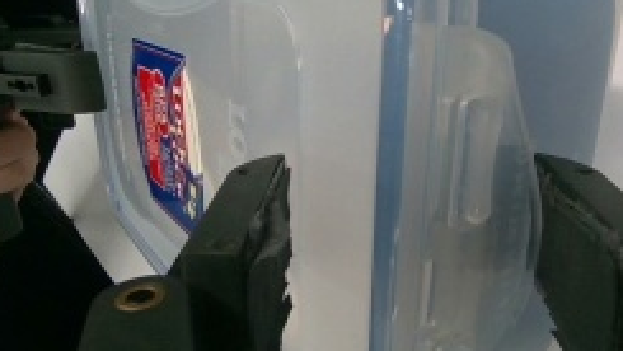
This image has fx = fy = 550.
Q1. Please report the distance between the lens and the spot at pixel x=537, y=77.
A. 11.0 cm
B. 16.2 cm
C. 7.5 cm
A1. A

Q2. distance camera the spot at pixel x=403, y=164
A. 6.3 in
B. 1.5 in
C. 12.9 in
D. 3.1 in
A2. D

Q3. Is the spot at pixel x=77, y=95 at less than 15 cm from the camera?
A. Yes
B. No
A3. B

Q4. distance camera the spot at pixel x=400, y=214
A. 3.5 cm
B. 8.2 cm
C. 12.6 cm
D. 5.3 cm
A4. B

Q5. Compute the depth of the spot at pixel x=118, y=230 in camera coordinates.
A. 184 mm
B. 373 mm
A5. B

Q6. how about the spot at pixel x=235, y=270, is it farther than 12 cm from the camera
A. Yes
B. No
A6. B

